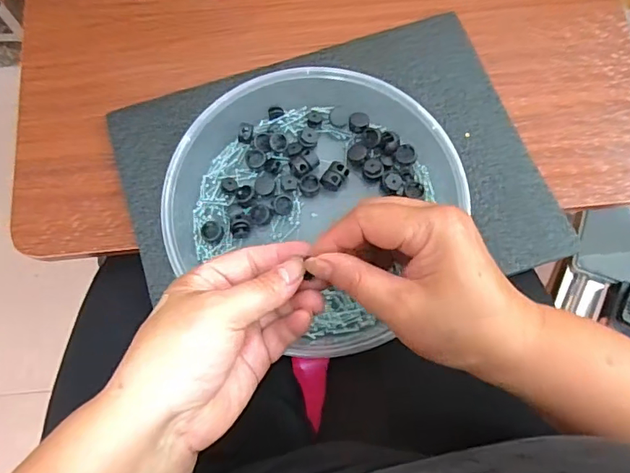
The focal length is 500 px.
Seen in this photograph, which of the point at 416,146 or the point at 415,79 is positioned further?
the point at 415,79

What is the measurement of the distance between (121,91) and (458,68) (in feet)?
1.058

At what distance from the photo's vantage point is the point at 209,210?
411 millimetres

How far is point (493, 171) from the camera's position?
17.09 inches

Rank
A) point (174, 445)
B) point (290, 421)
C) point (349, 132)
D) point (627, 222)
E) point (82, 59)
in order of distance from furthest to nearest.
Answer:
point (627, 222) > point (82, 59) > point (349, 132) > point (290, 421) > point (174, 445)

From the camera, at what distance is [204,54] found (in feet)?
1.637

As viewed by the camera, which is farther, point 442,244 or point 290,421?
point 290,421

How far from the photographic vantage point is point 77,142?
44.8cm

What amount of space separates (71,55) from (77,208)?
165mm

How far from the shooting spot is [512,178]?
431mm

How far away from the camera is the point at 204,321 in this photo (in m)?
0.242

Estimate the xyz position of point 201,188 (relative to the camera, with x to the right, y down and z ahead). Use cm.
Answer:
(-9.6, -4.1, 41.8)

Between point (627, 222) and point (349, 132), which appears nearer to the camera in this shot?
point (349, 132)

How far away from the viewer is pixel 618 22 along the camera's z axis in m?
0.500

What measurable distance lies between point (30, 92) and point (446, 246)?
424mm

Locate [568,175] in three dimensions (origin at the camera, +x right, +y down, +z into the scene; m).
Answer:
(0.220, -0.053, 0.442)

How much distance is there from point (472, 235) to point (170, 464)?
185 mm

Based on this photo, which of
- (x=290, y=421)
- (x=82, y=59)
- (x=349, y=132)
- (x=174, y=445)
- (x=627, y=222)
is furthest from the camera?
(x=627, y=222)

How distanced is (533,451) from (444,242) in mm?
98

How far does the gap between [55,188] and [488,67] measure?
1.355 feet

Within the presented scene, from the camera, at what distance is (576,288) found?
0.653m

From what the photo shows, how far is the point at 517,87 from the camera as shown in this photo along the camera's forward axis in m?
0.471

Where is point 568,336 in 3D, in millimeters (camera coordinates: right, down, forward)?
(126, 50, 255)
